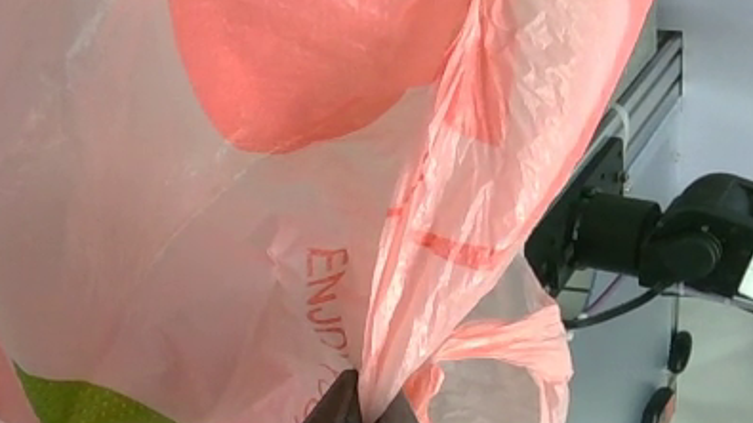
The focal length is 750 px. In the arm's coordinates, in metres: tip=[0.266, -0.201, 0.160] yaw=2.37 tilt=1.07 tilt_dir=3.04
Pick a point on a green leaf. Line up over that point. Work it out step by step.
Green leaf: pixel (69, 408)
Where the gripper would land: (282, 361)
Offset right in the image ≈ -0.020 m
Offset up in the image ≈ -0.018 m
Image right, in the arm's axes = (cos(yaw), sin(yaw)) = (cos(2.37), sin(2.37)) = (-0.717, 0.697)
Image up, in the arm's axes = (-sin(yaw), cos(yaw)) = (-0.697, -0.717)
Move = offset right × image right + offset up × image up = -0.020 × (-0.717, 0.697) + (-0.018) × (-0.697, -0.717) = (0.027, -0.001) m
New position = tip + move = (0.266, -0.201) + (0.027, -0.001) = (0.293, -0.202) m
Distance to move = √(0.027² + (-0.001)²) = 0.027 m
Lined up to begin with (within 0.02 m)? 0.027 ≥ 0.02, so no
